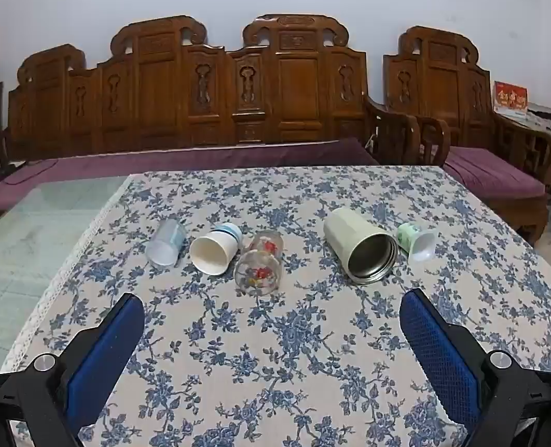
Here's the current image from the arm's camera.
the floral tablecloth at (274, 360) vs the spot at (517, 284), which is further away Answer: The spot at (517, 284).
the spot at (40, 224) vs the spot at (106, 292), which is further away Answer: The spot at (40, 224).
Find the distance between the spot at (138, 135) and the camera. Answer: 147.4 cm.
